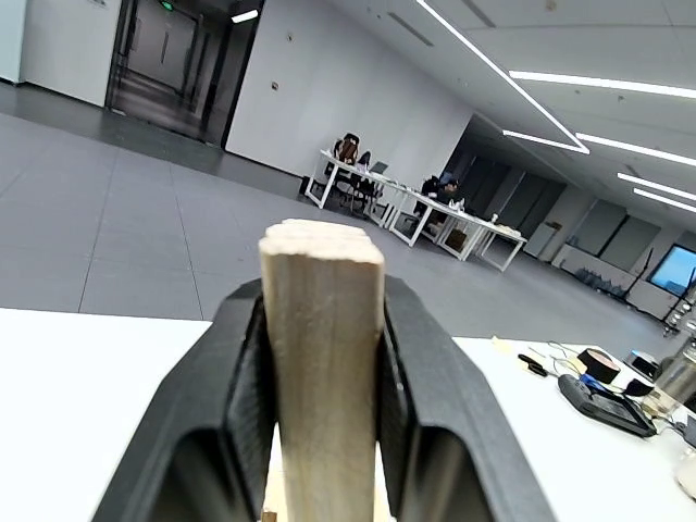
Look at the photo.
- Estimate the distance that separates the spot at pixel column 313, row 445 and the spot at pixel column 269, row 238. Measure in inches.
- 1.9 in
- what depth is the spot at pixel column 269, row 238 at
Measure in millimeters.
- 67 mm
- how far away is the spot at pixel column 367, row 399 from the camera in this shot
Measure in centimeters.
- 7.2 cm
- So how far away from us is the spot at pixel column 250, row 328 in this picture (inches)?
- 2.6 in
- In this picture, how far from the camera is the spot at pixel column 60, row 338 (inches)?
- 13.8 in
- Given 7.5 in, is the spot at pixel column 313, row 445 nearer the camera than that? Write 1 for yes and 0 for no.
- 1
